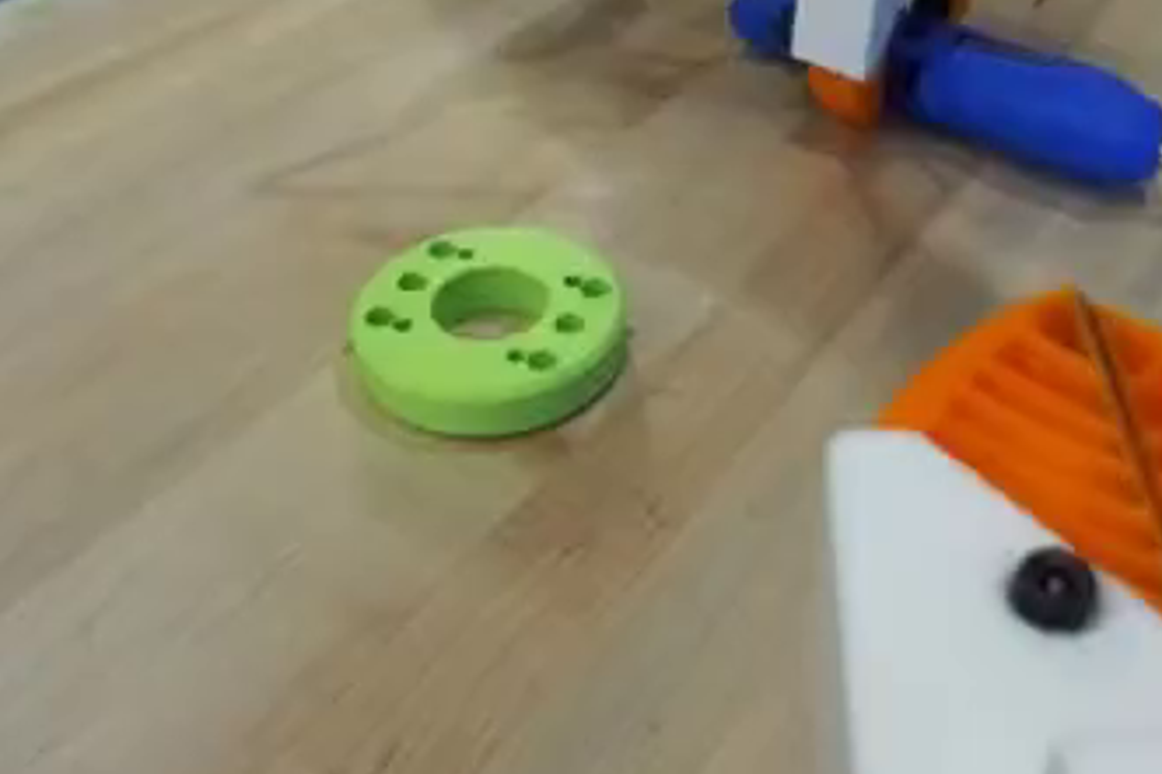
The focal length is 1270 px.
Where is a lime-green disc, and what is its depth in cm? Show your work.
Location: (488, 313)
Endpoints: (351, 332), (624, 332)
Span in the image = 624 - 351 = 273 px
Real span ~ 8.6 cm
Depth = focal length * real span / span in the image = 1270 * 8.6 / 273 = 40.0 cm
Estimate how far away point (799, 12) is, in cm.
50.4
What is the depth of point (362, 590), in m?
0.350
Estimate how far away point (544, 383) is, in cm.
39.0
